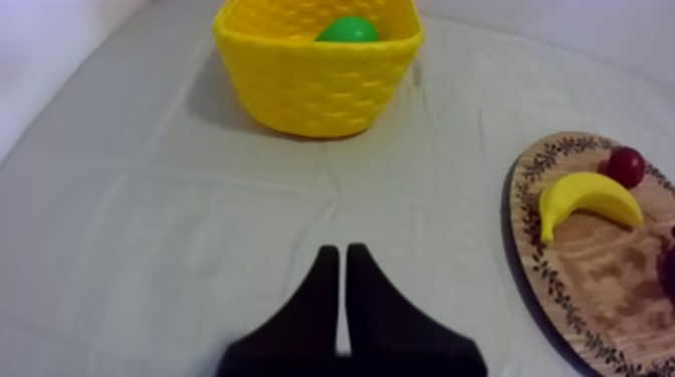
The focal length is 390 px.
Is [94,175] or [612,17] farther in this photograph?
[612,17]

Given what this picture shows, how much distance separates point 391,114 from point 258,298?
258mm

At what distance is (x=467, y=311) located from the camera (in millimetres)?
287

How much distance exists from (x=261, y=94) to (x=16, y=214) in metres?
0.30

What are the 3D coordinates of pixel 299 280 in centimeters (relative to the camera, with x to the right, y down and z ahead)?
(-2.8, 6.9, 29.6)

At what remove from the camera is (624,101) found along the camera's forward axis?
51.1 centimetres

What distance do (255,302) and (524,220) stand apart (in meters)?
0.25

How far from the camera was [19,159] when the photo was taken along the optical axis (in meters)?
0.36

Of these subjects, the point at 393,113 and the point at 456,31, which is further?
the point at 456,31

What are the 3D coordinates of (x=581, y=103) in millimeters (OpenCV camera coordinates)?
(366, -132, 488)

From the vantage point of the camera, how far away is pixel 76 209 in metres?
0.32

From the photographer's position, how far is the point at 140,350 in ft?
0.80

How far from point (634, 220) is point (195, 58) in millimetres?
589

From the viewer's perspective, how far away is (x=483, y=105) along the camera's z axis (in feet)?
1.50

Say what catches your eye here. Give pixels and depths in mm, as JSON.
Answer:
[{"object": "pear", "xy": [347, 29], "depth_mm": 407}, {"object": "basket", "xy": [316, 89], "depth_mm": 329}]

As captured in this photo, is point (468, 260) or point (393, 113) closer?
point (468, 260)

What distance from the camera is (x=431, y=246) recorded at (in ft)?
1.06

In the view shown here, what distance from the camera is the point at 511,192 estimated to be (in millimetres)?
356
